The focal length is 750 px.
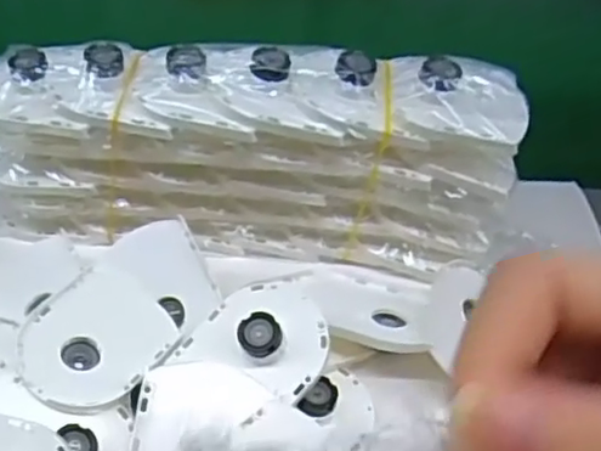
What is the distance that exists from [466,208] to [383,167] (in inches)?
2.15

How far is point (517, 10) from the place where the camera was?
206.8 centimetres

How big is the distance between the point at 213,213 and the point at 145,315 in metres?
0.08

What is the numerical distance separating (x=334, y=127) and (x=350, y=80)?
0.02 m

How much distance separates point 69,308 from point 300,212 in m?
0.14

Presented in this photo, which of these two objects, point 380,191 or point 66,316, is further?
point 380,191

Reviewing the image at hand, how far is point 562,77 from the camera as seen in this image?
2.04 m

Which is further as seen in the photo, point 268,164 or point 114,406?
point 268,164

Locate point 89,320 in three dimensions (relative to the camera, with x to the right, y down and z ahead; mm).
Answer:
(-102, 45, 347)

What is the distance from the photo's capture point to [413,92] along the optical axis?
37.9 centimetres

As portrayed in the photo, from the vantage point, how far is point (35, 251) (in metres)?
0.40

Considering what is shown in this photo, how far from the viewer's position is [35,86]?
372 mm

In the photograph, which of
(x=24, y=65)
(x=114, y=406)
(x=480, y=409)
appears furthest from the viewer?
(x=24, y=65)

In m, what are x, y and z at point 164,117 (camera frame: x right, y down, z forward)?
(-0.067, -0.051, 0.365)

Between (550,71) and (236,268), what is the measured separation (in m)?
1.83

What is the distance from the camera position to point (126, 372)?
0.33 meters

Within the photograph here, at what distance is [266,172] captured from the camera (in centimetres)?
39.1

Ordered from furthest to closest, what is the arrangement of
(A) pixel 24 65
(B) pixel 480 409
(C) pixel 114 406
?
(A) pixel 24 65 > (C) pixel 114 406 > (B) pixel 480 409

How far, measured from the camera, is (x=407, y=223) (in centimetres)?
40.6

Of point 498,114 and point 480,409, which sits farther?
point 498,114

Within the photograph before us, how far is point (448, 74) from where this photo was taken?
1.238ft

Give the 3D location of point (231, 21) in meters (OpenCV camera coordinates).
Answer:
(-0.247, -0.673, 2.607)

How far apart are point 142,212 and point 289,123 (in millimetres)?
100
